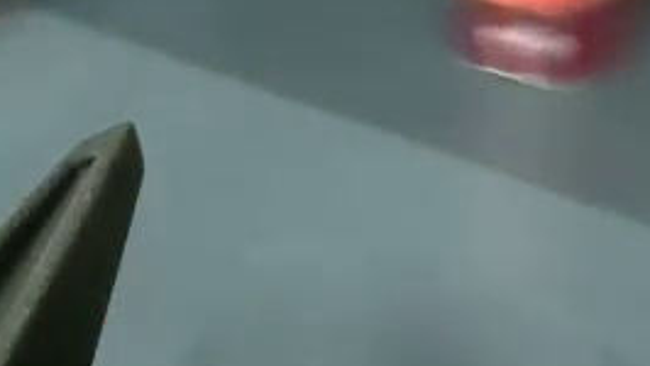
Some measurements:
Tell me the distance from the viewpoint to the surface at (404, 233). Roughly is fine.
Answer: 0.24 m.
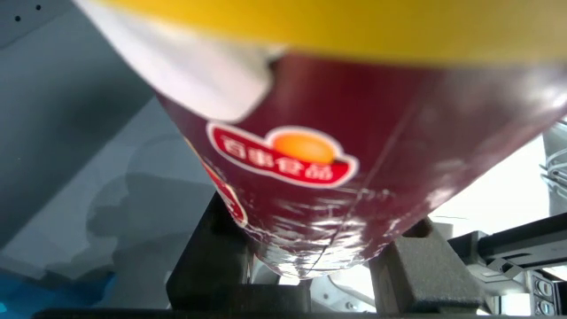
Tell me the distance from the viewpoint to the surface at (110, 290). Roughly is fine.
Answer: 0.20 m.
